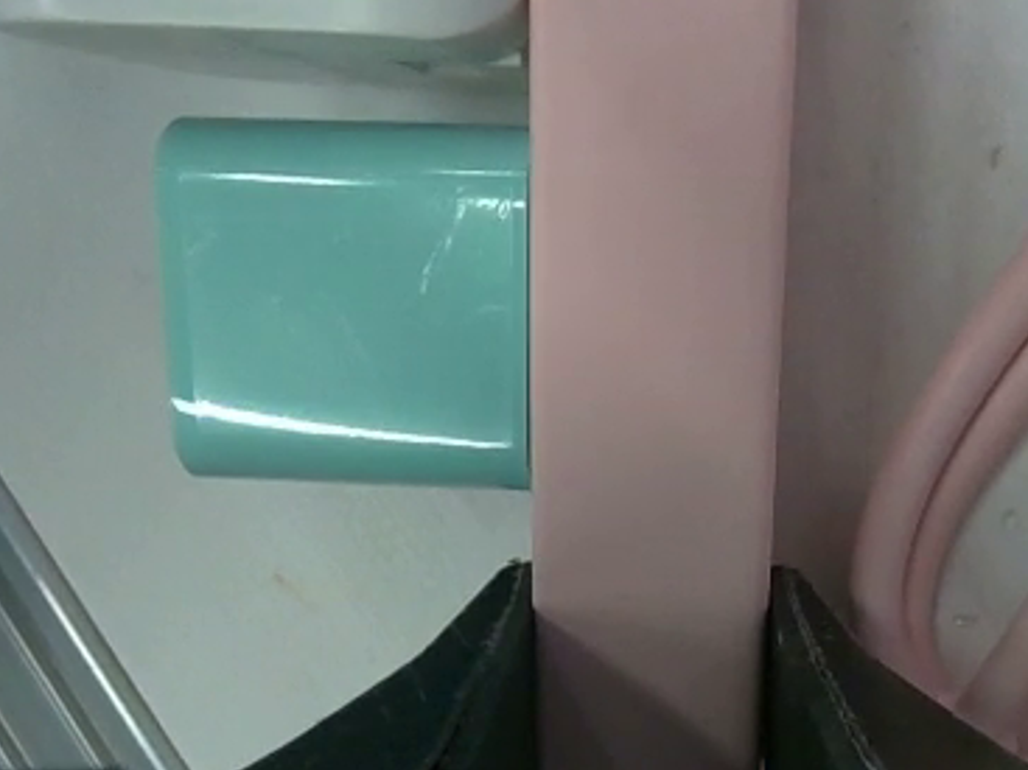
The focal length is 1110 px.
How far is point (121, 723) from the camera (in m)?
0.238
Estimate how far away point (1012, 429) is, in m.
0.147
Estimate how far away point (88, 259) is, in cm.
22.0
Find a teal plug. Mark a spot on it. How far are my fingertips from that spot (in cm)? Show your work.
Where the fingertips would meet: at (653, 595), depth: about 14.9 cm
Teal plug: at (345, 261), depth: about 12.2 cm
Ahead = object depth - fingertip depth = 12.2 - 14.9 = -2.7 cm
Right of the fingertips: about -3.4 cm
Down from the fingertips: about -4.0 cm
Distance = sqrt(ahead^2 + right^2 + down^2) = sqrt((-2.7)^2 + (-3.4)^2 + (-4.0)^2) = 5.9 cm
